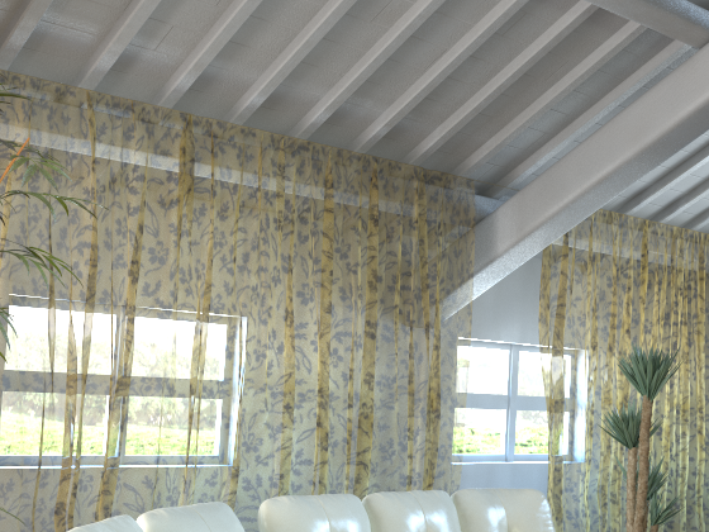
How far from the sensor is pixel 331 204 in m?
16.3

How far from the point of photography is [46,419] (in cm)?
999

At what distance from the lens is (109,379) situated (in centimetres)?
1067

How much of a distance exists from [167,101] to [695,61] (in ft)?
9.47

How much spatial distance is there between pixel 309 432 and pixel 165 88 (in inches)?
232

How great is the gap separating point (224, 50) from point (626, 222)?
378 inches

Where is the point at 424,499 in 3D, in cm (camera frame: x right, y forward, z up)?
(28, 442, -93)

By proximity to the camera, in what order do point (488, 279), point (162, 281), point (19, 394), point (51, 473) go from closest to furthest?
point (488, 279) < point (19, 394) < point (51, 473) < point (162, 281)

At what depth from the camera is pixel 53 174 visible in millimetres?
11040

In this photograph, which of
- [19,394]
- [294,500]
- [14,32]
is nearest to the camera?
[294,500]

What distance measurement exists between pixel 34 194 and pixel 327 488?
657 cm

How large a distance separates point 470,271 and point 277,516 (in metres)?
8.47

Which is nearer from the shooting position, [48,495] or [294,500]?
[294,500]

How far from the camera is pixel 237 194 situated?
11.2 metres

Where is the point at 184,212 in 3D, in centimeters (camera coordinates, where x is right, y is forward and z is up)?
(-166, 1130, 52)

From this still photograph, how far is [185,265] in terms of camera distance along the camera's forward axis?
36.0 feet

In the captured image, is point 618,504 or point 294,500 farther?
point 618,504

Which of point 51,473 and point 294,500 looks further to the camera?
point 51,473

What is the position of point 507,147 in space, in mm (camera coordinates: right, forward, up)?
(983, 7205, 763)

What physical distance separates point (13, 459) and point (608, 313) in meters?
7.62

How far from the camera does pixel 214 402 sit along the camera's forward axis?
10.7m

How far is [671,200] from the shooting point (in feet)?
27.6

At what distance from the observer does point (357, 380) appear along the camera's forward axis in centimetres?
1122
